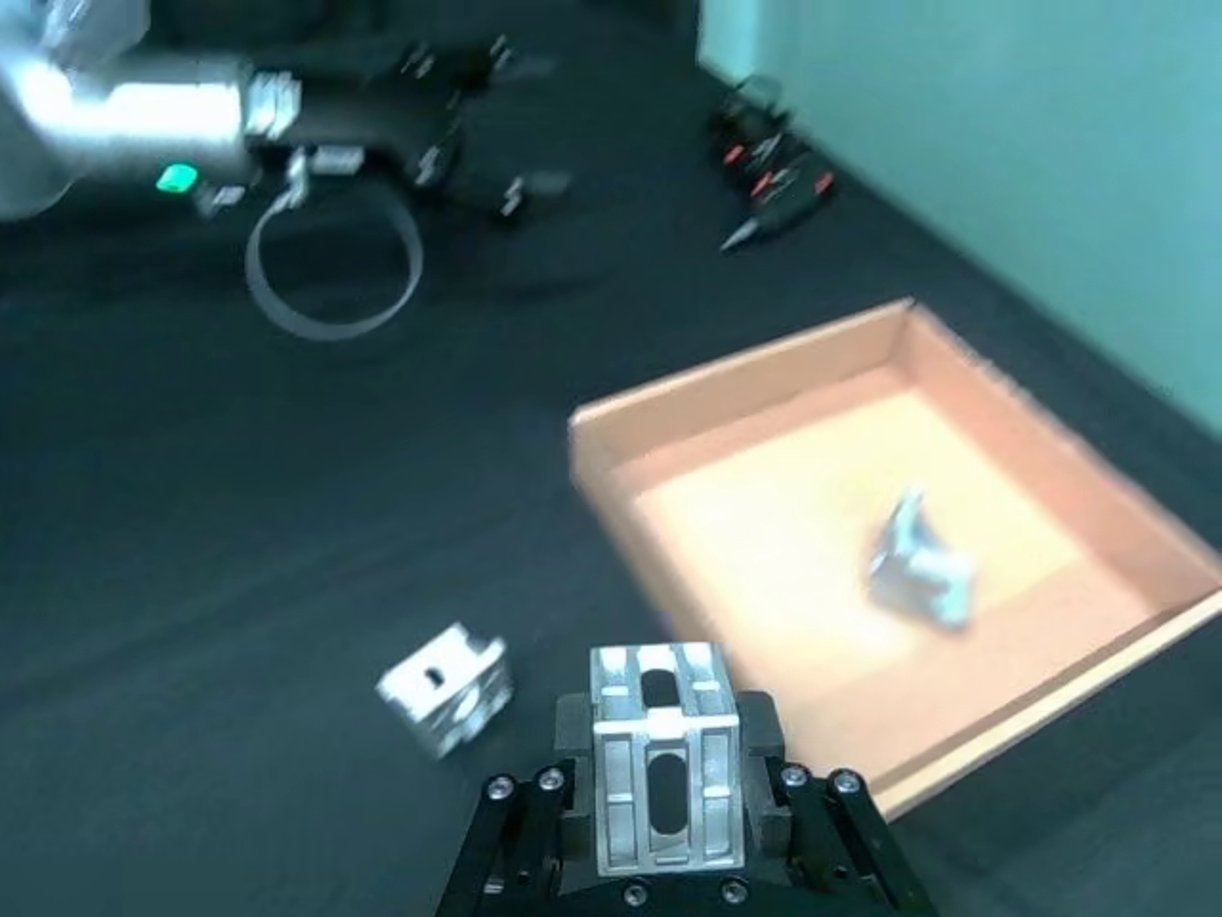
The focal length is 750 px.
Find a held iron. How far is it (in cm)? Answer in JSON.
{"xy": [663, 780], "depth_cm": 14.8}
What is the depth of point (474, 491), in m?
0.359
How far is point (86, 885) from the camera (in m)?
0.248
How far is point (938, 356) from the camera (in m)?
0.391
